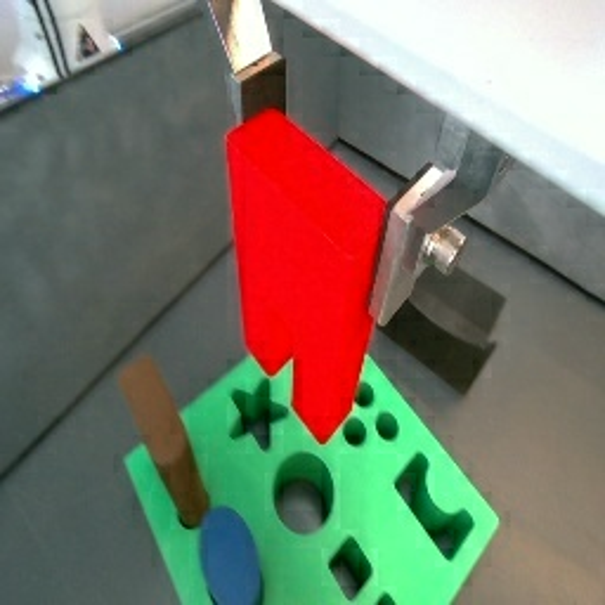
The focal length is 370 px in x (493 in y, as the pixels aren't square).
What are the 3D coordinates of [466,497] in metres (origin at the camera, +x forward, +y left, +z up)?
(0.318, -0.148, -0.125)

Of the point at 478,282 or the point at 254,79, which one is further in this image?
the point at 478,282

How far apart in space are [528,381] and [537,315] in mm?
90

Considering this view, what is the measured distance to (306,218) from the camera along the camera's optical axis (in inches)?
4.79

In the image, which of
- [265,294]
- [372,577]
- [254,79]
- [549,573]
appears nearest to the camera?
[254,79]

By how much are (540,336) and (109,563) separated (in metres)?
0.52

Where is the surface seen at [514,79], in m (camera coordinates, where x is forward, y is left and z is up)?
(0.062, -0.037, 0.029)

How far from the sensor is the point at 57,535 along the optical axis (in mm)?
331

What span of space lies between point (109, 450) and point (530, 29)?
1.344ft

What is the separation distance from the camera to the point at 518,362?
449 millimetres

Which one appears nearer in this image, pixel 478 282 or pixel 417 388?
pixel 417 388

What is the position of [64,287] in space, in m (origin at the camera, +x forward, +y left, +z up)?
(0.384, 0.241, 0.014)

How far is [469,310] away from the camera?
18.36 inches

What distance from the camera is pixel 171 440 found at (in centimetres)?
22.4

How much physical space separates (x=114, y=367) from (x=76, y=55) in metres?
0.36

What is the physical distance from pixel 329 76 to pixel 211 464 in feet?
1.71

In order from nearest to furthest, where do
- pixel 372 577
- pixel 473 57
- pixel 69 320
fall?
pixel 473 57 < pixel 372 577 < pixel 69 320

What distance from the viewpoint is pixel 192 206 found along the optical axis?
47.5 cm

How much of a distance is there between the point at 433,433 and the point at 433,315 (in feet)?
0.40

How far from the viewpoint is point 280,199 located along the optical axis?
0.13 m

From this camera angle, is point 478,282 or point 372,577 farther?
point 478,282

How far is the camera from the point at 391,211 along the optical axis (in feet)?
0.36

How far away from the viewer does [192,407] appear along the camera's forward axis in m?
0.34
